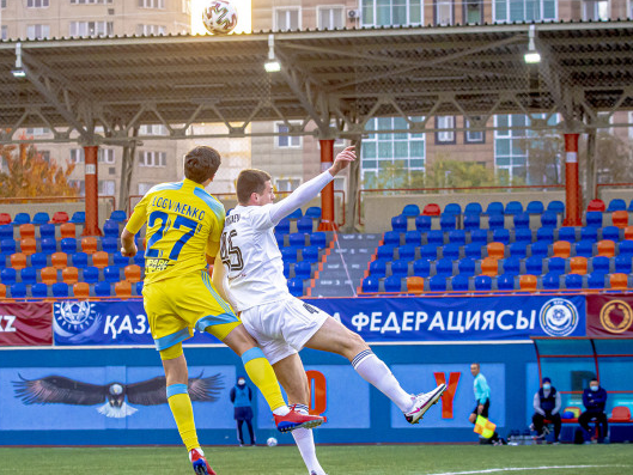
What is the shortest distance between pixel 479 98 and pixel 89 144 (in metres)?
10.6

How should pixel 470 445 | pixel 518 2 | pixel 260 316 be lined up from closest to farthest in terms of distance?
pixel 260 316 < pixel 470 445 < pixel 518 2

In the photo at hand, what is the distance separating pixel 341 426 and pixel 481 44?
979 centimetres

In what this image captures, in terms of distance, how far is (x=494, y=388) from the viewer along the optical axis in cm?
2250

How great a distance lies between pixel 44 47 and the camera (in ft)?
90.9

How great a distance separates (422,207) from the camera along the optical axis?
32753 mm

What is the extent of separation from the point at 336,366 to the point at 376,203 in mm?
10356

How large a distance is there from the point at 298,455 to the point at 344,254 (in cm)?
1138

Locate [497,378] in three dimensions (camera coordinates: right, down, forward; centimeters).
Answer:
(332, 260, 2254)

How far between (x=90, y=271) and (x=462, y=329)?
9694 millimetres

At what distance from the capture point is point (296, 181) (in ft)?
212

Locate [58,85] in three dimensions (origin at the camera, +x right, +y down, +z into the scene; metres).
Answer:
(-6.52, -3.83, 30.31)

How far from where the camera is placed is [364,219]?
33.0 metres

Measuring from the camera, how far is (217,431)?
76.0 feet

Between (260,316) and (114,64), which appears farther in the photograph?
(114,64)

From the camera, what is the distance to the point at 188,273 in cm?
842

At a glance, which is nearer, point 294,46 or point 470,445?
point 470,445

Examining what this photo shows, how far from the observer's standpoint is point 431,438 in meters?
22.8

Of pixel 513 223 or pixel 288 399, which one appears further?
pixel 513 223

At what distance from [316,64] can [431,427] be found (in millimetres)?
10175

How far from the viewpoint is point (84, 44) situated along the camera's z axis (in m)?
27.5

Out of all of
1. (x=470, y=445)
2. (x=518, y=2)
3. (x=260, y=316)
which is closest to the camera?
(x=260, y=316)

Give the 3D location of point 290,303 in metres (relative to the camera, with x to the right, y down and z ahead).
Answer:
(-0.19, 0.47, 8.59)
